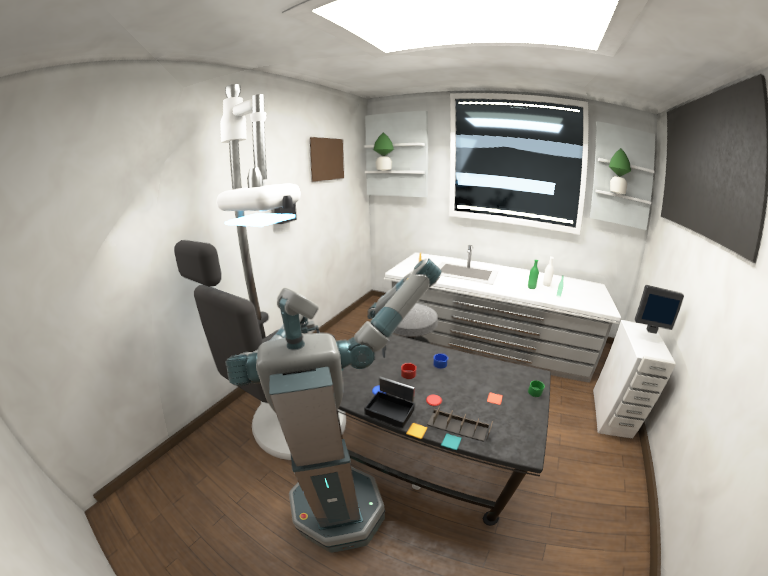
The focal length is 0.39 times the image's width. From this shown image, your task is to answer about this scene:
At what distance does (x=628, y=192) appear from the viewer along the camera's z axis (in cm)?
234.3

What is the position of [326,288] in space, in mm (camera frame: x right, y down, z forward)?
(-717, 6, 3656)

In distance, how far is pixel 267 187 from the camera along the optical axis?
1.481 meters

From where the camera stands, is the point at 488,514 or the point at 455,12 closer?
the point at 455,12

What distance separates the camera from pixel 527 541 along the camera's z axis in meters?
1.236

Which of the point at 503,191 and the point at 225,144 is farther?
the point at 503,191

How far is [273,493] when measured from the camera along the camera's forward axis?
1.649 meters

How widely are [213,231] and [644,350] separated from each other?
357.5 cm

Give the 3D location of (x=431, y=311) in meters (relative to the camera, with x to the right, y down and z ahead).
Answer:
(0.449, 0.222, 2.775)

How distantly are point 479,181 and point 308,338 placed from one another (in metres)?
2.941

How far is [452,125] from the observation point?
307.5 cm

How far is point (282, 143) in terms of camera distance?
2535 millimetres

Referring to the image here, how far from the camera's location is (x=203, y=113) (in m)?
1.719

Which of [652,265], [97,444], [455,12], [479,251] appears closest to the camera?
[455,12]

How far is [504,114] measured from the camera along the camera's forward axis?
277.1 cm

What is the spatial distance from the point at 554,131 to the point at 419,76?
1586 millimetres

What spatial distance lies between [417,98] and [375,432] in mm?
3813

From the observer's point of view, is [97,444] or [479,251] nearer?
[97,444]

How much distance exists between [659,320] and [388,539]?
2545 millimetres

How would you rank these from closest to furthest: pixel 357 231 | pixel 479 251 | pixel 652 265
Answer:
pixel 652 265, pixel 479 251, pixel 357 231

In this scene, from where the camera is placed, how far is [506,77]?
2.276 m

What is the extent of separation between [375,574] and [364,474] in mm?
677

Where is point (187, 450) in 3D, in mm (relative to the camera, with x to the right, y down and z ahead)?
(-1664, 1376, 1861)
